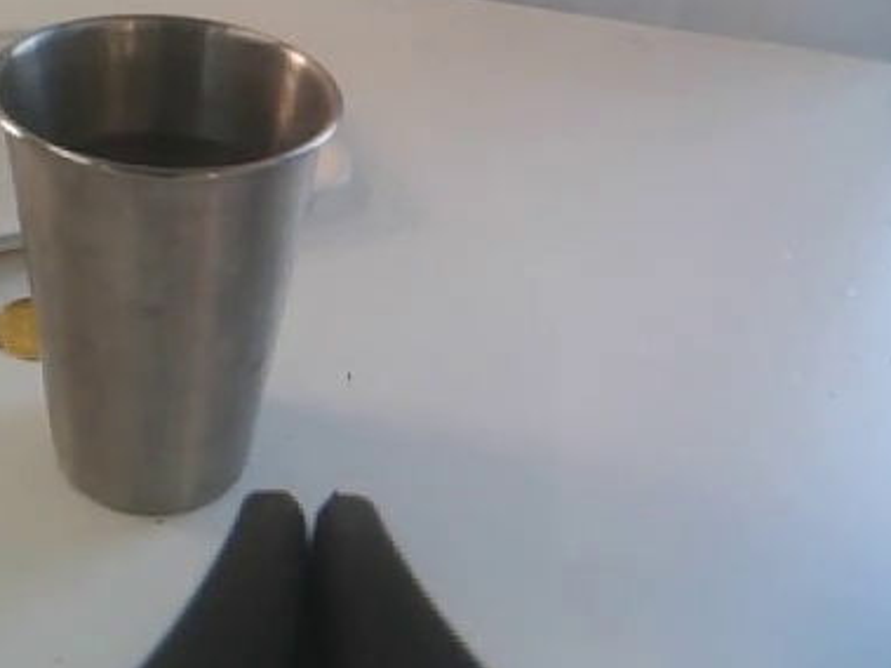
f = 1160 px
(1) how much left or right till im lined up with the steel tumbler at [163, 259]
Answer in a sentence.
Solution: Compared with the fingertips, the steel tumbler at [163, 259] sits off to the side by 31 mm to the left.
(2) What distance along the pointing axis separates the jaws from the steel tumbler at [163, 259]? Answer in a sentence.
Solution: The axial distance from the jaws to the steel tumbler at [163, 259] is 154 mm.
